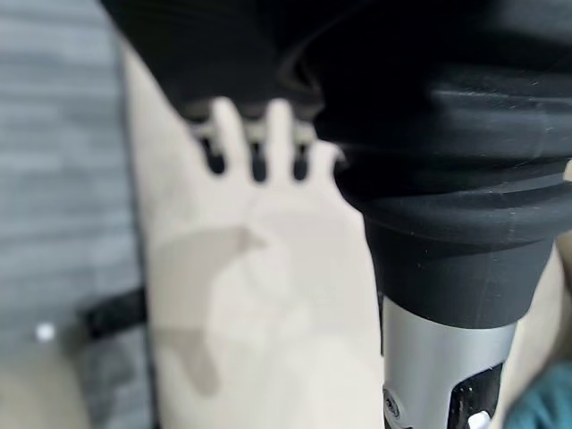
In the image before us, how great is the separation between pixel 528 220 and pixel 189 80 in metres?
0.094

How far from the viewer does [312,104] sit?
0.304 ft

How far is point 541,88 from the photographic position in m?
0.051

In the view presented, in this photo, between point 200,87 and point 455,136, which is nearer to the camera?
point 455,136

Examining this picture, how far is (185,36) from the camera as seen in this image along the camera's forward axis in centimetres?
6.7

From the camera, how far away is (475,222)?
2.33 inches

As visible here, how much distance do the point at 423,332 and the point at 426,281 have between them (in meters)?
0.016

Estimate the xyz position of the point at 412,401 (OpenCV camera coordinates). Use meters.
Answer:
(0.038, 0.054, 0.088)

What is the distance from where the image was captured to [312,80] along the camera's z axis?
0.070 metres

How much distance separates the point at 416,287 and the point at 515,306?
2.4 centimetres

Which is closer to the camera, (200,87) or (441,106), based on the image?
(441,106)

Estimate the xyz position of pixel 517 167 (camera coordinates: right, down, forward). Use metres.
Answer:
(0.045, -0.013, 0.056)

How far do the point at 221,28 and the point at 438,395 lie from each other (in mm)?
113

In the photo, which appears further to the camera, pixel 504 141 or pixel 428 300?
pixel 428 300

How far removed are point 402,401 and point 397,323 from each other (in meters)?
0.029

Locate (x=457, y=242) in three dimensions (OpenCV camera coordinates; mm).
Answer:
(38, 3, 65)

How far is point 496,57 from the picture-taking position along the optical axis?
0.047 meters

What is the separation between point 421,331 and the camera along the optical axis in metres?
0.080

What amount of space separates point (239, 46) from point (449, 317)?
3.44 inches

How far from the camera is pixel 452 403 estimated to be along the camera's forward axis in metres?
0.083

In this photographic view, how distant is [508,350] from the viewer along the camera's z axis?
0.080m
